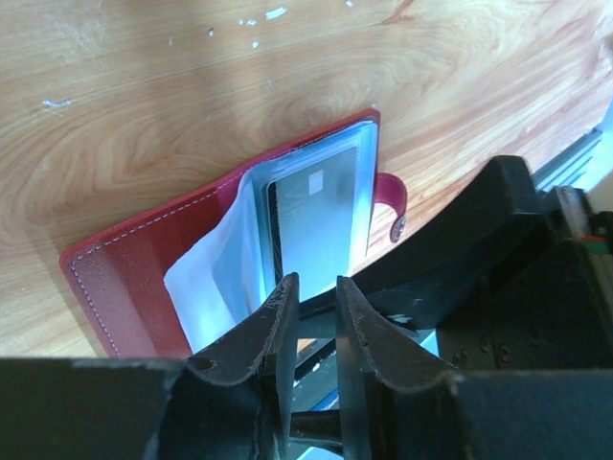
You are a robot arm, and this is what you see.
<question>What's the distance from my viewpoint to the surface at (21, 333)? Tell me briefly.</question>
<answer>The surface at (21, 333) lies at roughly 0.142 m from the camera.</answer>
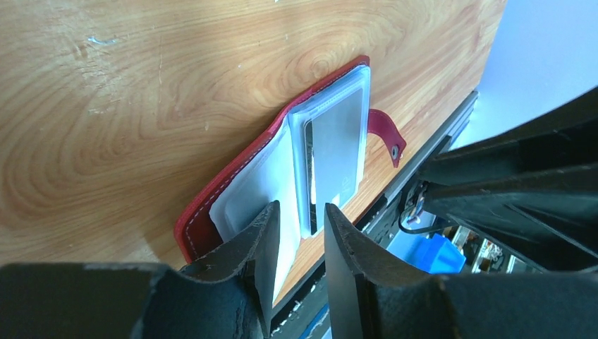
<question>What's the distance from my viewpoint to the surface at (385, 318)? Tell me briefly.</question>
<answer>The surface at (385, 318) lies at roughly 0.052 m from the camera.</answer>
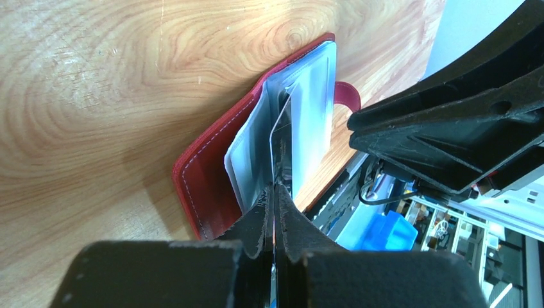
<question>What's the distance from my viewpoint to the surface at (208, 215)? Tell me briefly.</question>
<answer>The surface at (208, 215) lies at roughly 0.141 m from the camera.</answer>
